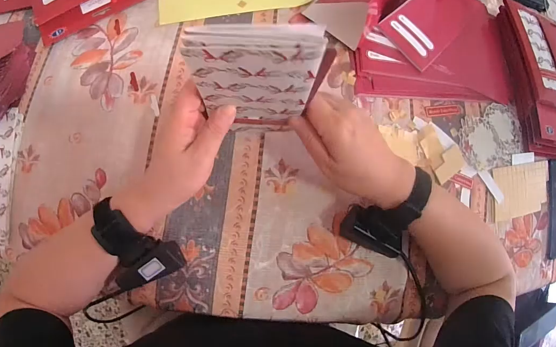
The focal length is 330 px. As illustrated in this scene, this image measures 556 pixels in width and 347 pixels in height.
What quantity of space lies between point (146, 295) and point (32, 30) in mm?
420

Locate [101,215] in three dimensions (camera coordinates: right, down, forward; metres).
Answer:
(-0.158, 0.044, 0.271)

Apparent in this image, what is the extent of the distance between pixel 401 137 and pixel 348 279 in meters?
0.17

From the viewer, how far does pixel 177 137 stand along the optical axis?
26.9 cm

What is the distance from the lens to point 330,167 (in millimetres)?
292

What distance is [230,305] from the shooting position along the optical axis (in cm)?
33.2

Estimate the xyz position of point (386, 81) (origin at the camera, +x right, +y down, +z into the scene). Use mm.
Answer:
(141, -108, 389)

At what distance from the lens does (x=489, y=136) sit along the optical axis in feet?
1.27

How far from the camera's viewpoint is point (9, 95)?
30.6cm

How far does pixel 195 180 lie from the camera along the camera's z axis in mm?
280

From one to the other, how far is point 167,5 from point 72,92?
0.18 m

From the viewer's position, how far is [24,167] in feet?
1.06

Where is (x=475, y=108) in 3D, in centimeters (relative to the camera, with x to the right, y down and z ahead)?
(28.8, -7.4, 40.5)

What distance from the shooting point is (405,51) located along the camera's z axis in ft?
1.28

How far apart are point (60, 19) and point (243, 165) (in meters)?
0.34

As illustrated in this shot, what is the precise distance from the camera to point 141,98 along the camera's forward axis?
0.36 m

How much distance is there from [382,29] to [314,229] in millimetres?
270

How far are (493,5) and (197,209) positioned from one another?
23.85 inches
